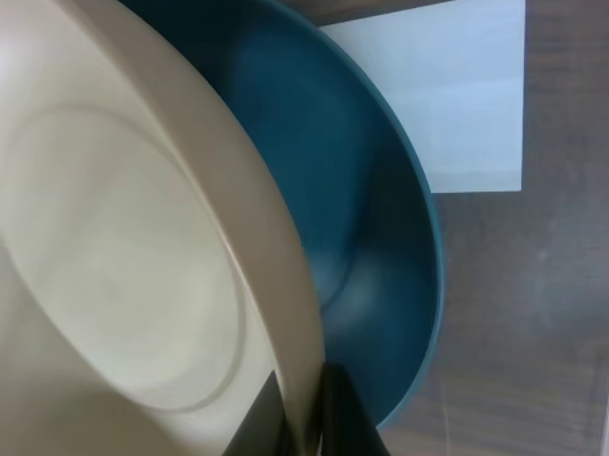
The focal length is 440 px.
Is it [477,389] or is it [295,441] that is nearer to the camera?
[295,441]

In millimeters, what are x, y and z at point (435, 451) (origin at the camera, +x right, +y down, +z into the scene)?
(69, 118, 231)

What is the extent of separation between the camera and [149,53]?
0.085 m

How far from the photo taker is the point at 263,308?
8.0cm

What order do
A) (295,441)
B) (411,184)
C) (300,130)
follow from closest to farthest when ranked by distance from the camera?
(295,441) < (411,184) < (300,130)

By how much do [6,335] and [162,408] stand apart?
0.078 metres

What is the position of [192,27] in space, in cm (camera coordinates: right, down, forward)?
(-5.1, -9.2, 19.9)

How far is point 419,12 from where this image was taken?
0.553 ft

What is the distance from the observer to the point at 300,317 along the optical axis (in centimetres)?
9.1

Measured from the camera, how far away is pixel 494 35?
162 millimetres

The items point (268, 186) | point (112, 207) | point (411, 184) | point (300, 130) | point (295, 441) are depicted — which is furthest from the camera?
point (300, 130)

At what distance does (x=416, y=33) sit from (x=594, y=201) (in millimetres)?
94

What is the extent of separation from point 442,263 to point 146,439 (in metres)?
0.144

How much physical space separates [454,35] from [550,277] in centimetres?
10.5

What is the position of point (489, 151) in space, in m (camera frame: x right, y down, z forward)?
(0.074, -0.030, 0.175)

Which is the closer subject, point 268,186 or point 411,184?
point 268,186

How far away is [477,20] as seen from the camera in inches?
6.40

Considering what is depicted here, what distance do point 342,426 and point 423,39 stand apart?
152mm

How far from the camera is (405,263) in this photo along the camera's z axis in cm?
19.7

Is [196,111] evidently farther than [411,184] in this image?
No

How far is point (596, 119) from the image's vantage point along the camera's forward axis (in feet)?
0.520

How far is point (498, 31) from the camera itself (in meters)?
0.161

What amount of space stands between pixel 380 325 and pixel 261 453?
0.157 meters
